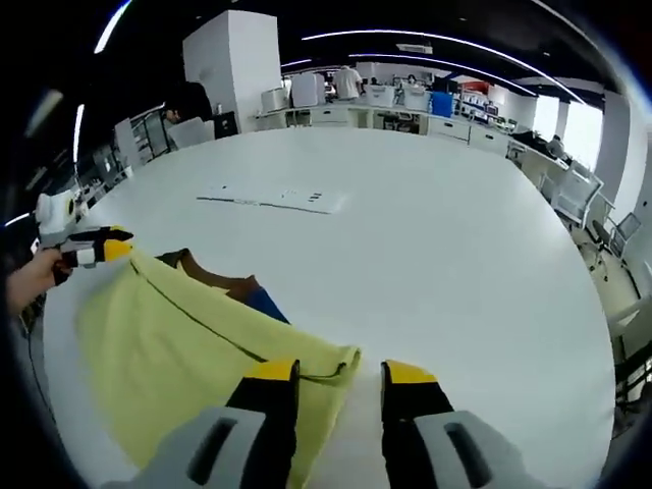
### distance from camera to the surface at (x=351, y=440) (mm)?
The surface at (x=351, y=440) sits about 97 millimetres away.

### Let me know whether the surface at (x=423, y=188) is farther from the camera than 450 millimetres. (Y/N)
N.

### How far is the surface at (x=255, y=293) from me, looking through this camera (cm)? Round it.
Around 17 centimetres.

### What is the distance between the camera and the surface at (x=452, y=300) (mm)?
Around 167 millimetres.

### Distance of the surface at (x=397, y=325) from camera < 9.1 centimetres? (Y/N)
N.

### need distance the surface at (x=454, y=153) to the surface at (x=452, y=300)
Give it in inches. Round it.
Roughly 21 inches in a straight line.

